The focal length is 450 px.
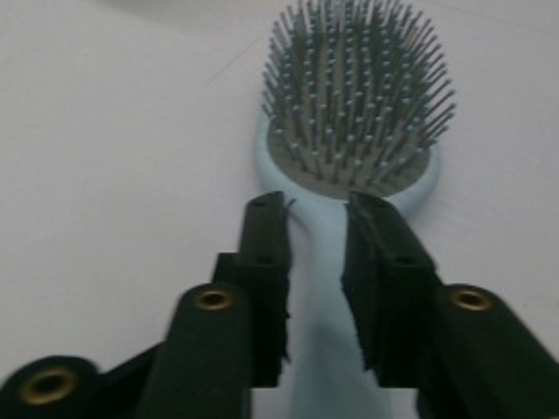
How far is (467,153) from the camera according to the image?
0.643 feet

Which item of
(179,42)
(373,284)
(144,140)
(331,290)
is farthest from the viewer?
(179,42)

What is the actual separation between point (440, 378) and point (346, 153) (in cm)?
9.5

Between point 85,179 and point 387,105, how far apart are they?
123mm

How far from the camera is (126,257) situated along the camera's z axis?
162 mm

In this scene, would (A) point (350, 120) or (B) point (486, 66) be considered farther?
(B) point (486, 66)

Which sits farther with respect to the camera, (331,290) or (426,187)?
(426,187)

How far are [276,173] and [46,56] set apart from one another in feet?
0.522

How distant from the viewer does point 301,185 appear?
15.9cm

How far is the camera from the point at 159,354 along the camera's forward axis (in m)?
0.060

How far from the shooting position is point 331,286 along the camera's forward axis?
133 mm

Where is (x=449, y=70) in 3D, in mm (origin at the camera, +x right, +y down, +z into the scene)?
(88, -72, 233)

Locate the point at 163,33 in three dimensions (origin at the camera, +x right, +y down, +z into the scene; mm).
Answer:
(-65, -99, 253)

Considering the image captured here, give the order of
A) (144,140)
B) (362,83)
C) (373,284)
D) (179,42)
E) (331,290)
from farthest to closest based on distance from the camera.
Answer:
(179,42), (144,140), (362,83), (331,290), (373,284)

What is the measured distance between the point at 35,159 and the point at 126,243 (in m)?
0.064

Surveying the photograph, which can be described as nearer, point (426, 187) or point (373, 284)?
point (373, 284)

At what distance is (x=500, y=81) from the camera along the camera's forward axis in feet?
0.747

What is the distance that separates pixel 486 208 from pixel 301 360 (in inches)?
4.09

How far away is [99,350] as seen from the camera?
14.0 cm

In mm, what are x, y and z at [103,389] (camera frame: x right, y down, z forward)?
(-24, 25, 61)

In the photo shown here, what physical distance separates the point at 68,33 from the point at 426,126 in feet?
0.674

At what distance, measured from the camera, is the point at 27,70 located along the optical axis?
0.230 meters

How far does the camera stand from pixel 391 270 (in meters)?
0.076
